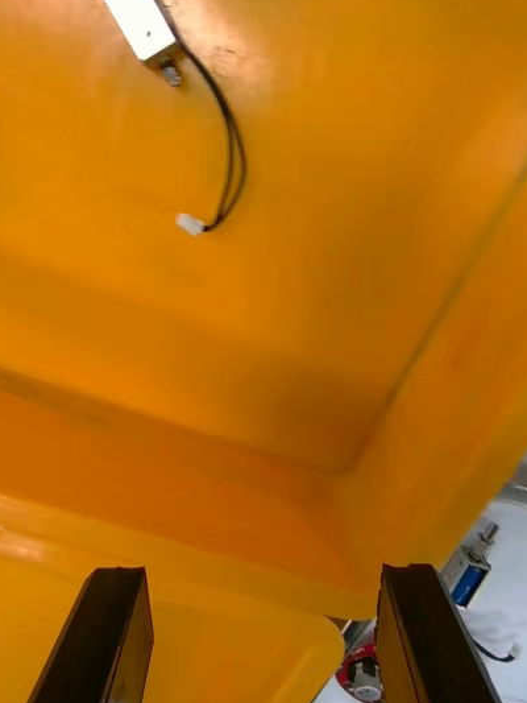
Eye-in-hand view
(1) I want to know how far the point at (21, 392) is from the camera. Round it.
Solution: Roughly 23 cm from the viewpoint.
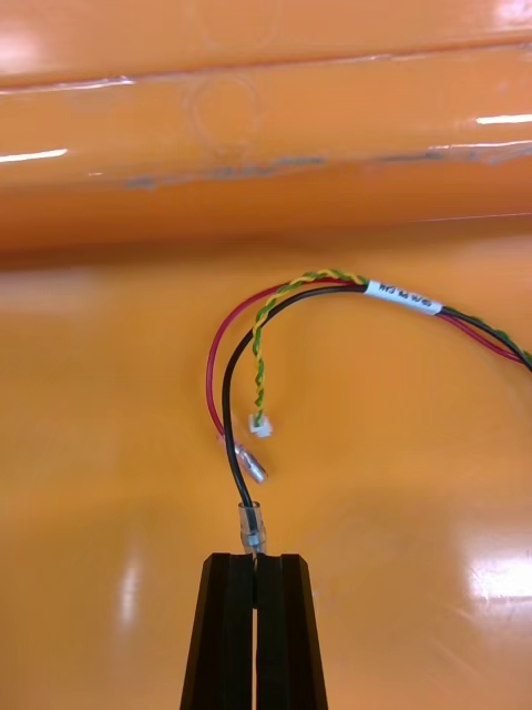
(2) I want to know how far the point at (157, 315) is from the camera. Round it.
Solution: Roughly 14 cm from the viewpoint.
